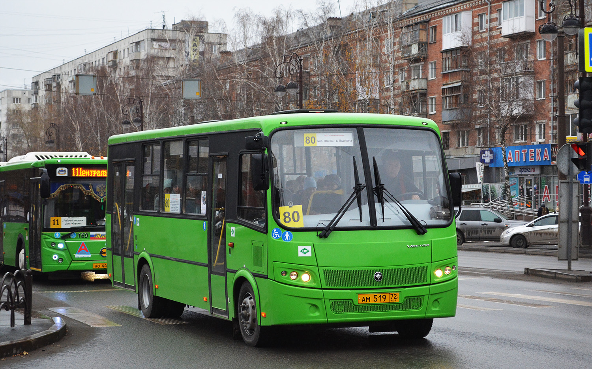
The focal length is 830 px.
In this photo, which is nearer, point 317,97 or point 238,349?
point 238,349

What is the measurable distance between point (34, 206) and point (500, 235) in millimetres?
22242

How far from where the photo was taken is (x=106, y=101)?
3123 inches

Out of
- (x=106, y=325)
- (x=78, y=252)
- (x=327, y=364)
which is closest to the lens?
(x=327, y=364)

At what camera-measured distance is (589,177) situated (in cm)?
2559

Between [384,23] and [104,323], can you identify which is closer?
[104,323]

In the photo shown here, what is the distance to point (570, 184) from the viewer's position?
19.1m

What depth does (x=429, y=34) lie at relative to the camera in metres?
60.5

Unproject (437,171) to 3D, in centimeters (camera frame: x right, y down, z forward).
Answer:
(156, -14, 915)

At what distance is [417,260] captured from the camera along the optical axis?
8609mm

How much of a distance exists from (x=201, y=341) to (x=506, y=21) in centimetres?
4661

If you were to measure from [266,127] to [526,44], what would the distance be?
46350mm

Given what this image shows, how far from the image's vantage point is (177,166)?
11305 millimetres

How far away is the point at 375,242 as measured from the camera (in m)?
8.46

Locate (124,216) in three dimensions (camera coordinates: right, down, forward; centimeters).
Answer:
(-277, 52, 1337)

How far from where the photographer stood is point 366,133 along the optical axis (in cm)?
897

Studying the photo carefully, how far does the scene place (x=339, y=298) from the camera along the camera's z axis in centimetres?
830

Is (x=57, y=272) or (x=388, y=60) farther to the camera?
(x=388, y=60)

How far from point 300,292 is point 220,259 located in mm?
1768

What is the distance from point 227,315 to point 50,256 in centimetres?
953

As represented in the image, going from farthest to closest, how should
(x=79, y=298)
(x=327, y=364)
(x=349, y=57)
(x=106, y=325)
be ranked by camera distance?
(x=349, y=57) → (x=79, y=298) → (x=106, y=325) → (x=327, y=364)

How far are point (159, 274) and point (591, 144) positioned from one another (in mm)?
11143

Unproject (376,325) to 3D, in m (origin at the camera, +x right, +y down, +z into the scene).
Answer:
(0.85, 1.48, 8.69)
